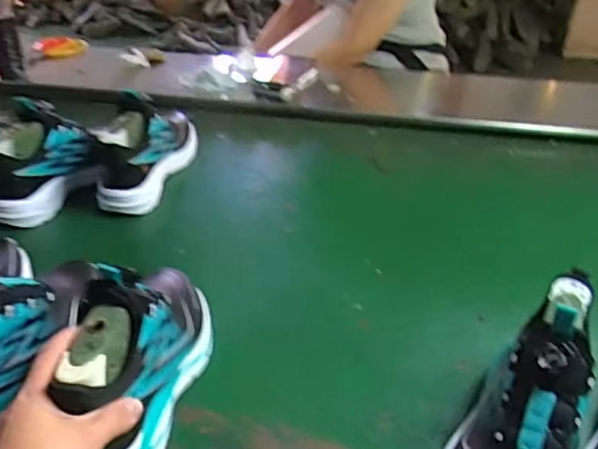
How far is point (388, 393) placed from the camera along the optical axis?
0.580 meters

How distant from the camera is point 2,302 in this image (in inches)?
19.67

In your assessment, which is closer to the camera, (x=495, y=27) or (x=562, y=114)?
(x=562, y=114)

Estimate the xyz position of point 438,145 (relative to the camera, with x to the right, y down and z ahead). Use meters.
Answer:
(0.223, -0.125, 0.960)

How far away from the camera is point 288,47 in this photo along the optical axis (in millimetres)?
1271

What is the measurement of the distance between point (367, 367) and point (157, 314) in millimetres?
223

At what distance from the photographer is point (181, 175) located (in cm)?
88.1

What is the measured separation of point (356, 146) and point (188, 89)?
0.325 meters

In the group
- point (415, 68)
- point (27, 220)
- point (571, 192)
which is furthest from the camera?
point (415, 68)

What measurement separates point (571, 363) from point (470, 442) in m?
0.099

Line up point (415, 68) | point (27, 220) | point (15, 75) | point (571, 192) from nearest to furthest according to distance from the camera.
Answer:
1. point (27, 220)
2. point (571, 192)
3. point (15, 75)
4. point (415, 68)

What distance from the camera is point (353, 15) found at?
1163 millimetres

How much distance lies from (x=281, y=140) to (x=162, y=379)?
56.4 cm

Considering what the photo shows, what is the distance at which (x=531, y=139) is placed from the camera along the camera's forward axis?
3.116 feet

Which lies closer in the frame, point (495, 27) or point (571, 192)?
point (571, 192)

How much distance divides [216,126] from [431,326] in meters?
0.518

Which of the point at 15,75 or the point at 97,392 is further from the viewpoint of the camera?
the point at 15,75

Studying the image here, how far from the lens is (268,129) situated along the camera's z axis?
3.290 ft

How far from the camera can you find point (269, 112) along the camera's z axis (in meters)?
1.034

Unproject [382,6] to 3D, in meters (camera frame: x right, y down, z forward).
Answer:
(0.157, -0.410, 1.130)

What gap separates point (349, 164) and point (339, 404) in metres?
0.456

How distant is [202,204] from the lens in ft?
2.735

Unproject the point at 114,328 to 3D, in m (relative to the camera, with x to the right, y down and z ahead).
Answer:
(-0.144, 0.081, 0.461)
